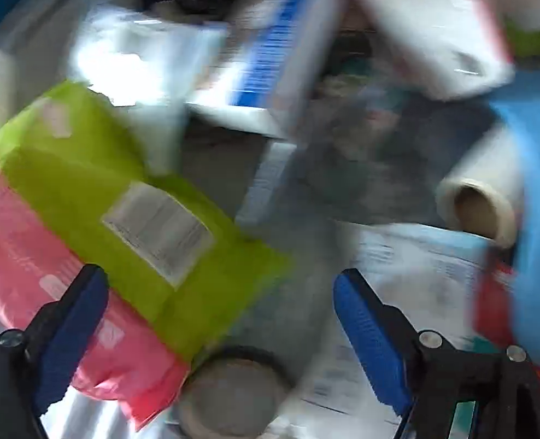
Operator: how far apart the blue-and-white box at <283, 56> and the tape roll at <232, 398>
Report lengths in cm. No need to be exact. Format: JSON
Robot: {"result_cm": 15}
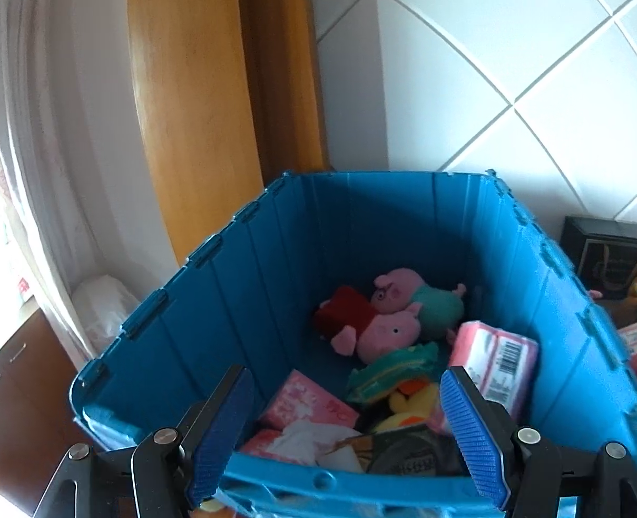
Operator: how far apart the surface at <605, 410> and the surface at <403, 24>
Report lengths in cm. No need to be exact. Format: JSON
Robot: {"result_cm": 75}
